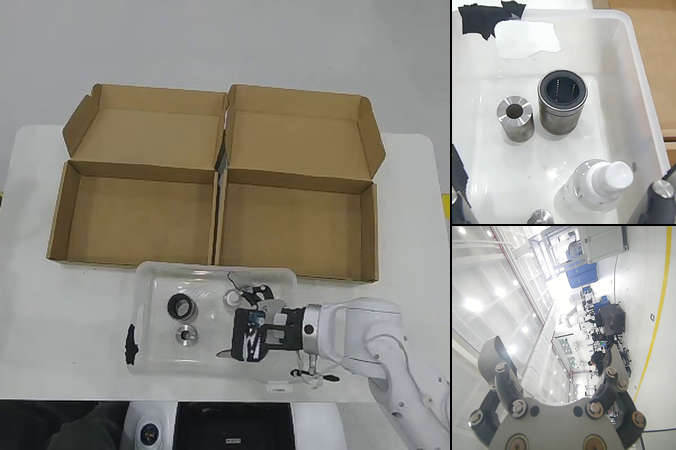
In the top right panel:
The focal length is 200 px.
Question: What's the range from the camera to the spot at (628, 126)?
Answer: 0.207 m

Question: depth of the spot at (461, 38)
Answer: 0.227 m

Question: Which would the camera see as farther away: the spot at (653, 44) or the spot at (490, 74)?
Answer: the spot at (653, 44)

